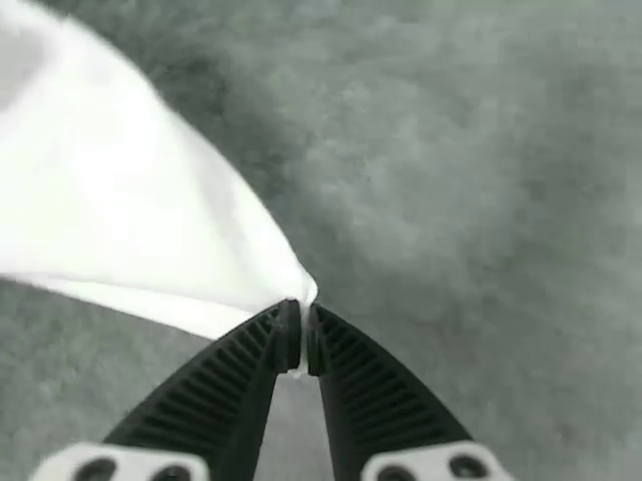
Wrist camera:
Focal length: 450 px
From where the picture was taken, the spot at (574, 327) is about 0.177 m away.
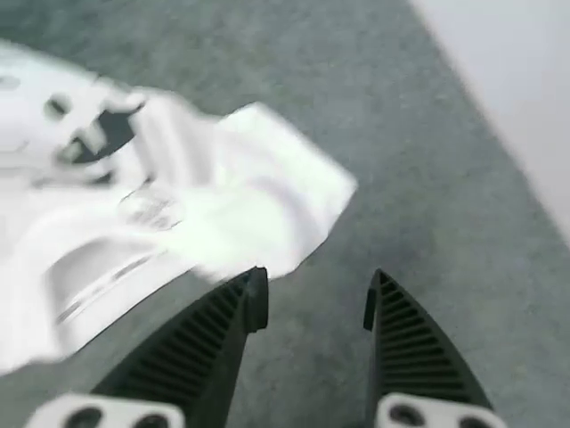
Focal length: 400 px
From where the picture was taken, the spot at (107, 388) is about 0.081 m away.
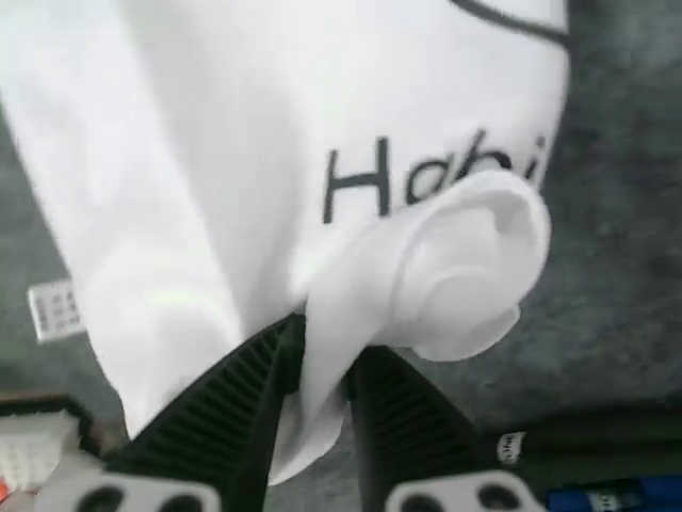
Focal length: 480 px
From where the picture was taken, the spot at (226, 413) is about 0.094 m away.
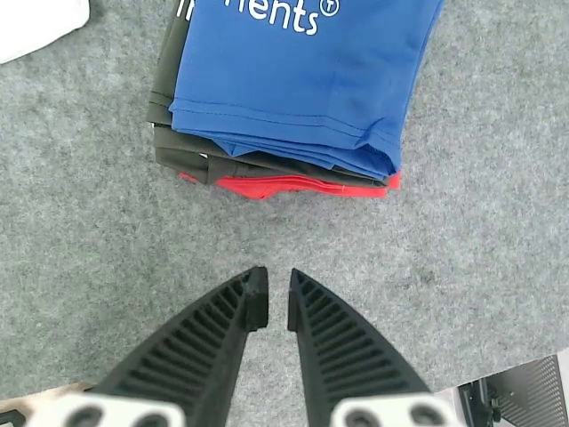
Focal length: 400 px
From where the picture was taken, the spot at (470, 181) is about 0.334 m away.
